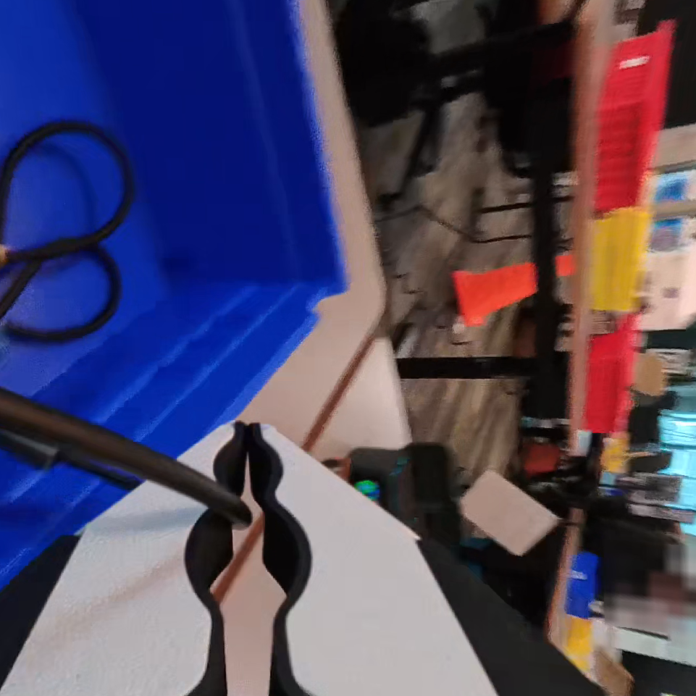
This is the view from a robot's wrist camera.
Q1. Find the depth of the point at <235, 400>. Use centimetres.
A1. 22.5 centimetres, roughly.

Q2. Which one is more in the foreground, the point at <270, 91> or the point at <69, 582>?
A2. Pretty sure it's the point at <69, 582>.

Q3. What's the depth to the point at <164, 584> (centimetres)?
A3. 7.6 centimetres from the camera.

Q4. How far from the camera would you say the point at <99, 394> is (centimetres)?
A4. Its depth is about 23.7 centimetres.

Q5. Estimate the distance that separates the point at <164, 584> and the point at <173, 6>. Use centimetres.
A5. It comes to 26.8 centimetres.

Q6. Which lies at a shorter distance from the camera: the point at <306, 347> or the point at <173, 6>?
A6. Closer: the point at <173, 6>

